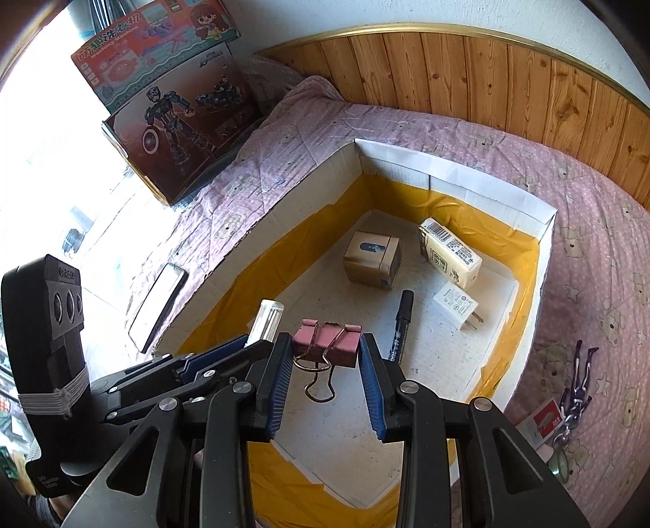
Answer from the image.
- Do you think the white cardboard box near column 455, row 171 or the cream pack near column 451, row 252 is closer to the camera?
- the white cardboard box
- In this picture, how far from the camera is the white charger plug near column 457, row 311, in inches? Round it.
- 9 inches
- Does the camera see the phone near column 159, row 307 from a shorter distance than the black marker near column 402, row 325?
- no
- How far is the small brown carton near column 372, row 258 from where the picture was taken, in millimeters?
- 246 millimeters
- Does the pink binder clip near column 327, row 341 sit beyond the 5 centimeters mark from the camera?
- yes
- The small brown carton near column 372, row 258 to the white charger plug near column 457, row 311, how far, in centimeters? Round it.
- 10 centimeters
